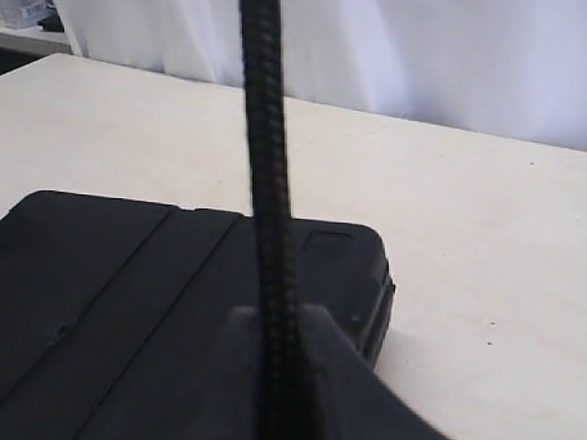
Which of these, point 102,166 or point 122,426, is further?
point 102,166

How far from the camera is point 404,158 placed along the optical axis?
494 mm

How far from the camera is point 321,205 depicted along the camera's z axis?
44.9 cm

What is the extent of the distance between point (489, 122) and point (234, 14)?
268mm

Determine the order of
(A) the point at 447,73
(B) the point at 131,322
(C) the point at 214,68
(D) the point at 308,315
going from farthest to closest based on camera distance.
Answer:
1. (C) the point at 214,68
2. (A) the point at 447,73
3. (B) the point at 131,322
4. (D) the point at 308,315

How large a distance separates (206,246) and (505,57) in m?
0.301

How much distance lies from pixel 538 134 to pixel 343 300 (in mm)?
307

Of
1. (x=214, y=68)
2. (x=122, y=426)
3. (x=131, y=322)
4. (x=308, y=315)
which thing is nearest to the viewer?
(x=308, y=315)

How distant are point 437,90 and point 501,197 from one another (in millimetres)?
137

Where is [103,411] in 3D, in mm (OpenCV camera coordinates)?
(-66, 67, 221)

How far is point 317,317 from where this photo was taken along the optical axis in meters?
0.112

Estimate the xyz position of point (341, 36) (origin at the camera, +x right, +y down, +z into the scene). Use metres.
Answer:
(0.042, -0.159, 0.550)

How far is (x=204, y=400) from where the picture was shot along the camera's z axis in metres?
0.082

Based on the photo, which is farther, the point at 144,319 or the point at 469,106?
the point at 469,106

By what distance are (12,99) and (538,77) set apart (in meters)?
0.543

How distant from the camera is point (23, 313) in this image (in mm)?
269

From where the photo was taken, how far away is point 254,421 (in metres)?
0.078

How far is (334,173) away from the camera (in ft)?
1.593

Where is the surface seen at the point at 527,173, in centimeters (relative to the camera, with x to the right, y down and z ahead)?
(16.4, -3.3, 45.8)

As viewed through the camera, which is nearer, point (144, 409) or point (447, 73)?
point (144, 409)

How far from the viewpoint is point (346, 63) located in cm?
56.1

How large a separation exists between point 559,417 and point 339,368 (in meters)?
0.230

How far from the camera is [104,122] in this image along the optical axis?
615 mm
